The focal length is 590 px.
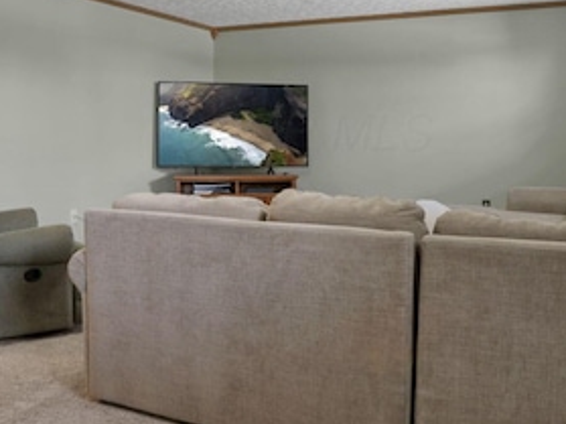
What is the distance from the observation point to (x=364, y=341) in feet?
6.42

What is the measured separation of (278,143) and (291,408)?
13.8 ft

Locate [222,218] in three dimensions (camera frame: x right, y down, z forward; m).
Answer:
(-0.22, 0.01, 2.21)

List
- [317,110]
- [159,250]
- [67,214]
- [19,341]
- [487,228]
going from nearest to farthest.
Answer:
[487,228]
[159,250]
[19,341]
[67,214]
[317,110]

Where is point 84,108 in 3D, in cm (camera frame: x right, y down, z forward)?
(-169, -90, 507)

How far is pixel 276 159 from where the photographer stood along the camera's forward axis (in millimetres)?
6084

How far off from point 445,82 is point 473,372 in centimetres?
423

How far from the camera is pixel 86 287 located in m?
2.48

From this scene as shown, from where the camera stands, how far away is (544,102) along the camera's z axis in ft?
17.2

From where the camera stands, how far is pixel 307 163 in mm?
6204

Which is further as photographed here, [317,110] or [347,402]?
[317,110]

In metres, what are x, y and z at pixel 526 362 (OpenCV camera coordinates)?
(0.70, 0.42, 1.77)

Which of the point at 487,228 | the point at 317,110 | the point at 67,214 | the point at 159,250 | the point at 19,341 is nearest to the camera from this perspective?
the point at 487,228

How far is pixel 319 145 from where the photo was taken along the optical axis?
6.17m

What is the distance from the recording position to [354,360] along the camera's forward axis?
1.98 metres

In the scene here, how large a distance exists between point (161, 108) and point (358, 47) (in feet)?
6.79

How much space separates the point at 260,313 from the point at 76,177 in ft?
11.3

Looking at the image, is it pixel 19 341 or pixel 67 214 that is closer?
pixel 19 341

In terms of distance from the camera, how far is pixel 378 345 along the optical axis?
1.94 meters

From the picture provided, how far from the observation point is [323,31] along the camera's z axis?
6001 mm

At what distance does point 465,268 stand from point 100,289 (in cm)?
141

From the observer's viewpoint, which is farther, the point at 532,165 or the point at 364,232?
the point at 532,165

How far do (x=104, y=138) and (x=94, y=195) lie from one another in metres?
0.51
